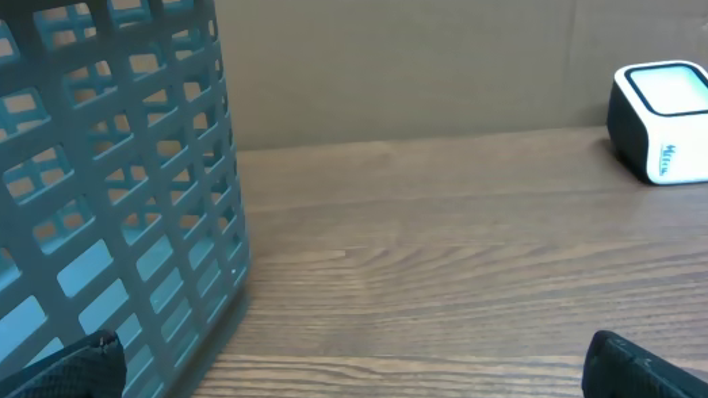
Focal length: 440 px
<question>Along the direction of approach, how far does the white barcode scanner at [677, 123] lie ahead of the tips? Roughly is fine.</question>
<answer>About 0.32 m.</answer>
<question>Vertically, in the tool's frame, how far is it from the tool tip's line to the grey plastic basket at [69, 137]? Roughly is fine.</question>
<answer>Around 0.02 m up, I think.</answer>
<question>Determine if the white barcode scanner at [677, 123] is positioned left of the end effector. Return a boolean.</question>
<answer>False</answer>
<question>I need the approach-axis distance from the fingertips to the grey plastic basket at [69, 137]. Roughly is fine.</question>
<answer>Something like 0.09 m.</answer>
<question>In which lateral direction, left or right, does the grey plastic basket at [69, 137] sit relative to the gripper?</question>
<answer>The answer is left.</answer>
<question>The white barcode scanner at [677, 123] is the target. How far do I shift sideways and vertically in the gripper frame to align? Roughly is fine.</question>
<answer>You'd move 0.30 m right and 0.04 m down.</answer>
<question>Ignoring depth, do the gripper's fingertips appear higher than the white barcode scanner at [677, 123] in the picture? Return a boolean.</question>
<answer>False.</answer>
